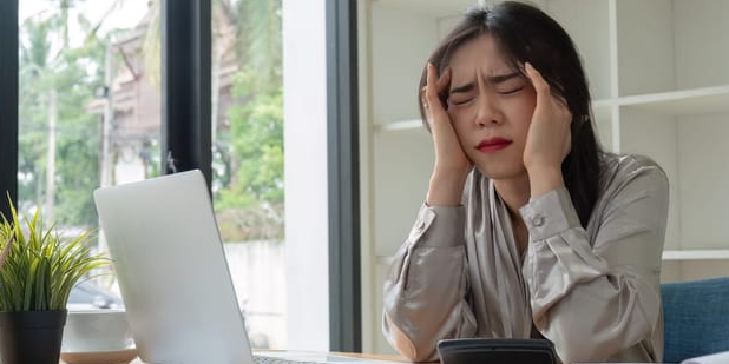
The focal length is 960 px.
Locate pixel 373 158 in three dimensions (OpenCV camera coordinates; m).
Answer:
(0.03, -0.07, 3.00)

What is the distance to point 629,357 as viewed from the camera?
158cm

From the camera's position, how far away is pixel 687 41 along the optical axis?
275 centimetres

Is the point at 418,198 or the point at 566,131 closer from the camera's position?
the point at 566,131

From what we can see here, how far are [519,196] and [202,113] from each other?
1001 mm

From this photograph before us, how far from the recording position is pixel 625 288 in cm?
152

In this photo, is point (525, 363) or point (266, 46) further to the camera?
point (266, 46)

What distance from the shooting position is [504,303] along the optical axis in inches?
70.5

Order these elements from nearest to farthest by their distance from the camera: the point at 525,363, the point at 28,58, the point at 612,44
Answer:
the point at 525,363 < the point at 612,44 < the point at 28,58

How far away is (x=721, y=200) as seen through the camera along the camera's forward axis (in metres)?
2.66

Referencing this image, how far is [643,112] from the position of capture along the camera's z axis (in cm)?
263

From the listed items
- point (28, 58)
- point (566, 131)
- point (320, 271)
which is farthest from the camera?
point (28, 58)

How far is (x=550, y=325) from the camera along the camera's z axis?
1558 mm

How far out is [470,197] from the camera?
76.2 inches

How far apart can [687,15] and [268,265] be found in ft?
22.6

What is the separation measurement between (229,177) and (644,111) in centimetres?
877

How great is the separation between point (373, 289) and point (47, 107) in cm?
798

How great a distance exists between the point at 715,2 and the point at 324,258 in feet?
4.48

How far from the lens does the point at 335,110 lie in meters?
3.01

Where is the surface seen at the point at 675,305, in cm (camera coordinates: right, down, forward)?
(58, 23, 181)

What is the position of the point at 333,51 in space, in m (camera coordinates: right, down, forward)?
(-0.10, -0.41, 3.02)

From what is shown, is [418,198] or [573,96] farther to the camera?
[418,198]

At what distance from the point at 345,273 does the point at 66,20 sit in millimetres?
7390
